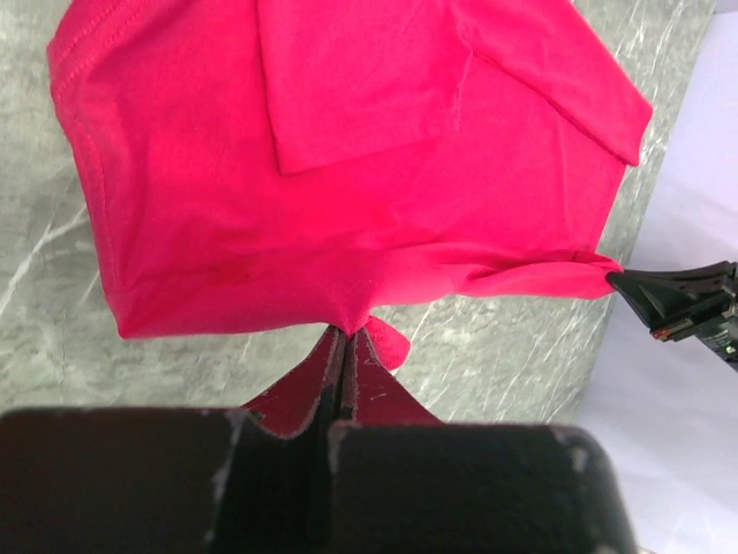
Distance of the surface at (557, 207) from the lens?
20 inches
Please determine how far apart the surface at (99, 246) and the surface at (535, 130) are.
16 inches
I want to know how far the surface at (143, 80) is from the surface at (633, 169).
25 inches
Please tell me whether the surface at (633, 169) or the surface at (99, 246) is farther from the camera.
the surface at (633, 169)
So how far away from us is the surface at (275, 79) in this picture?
10 inches
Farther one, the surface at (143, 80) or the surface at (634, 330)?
the surface at (634, 330)
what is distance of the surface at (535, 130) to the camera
18 inches
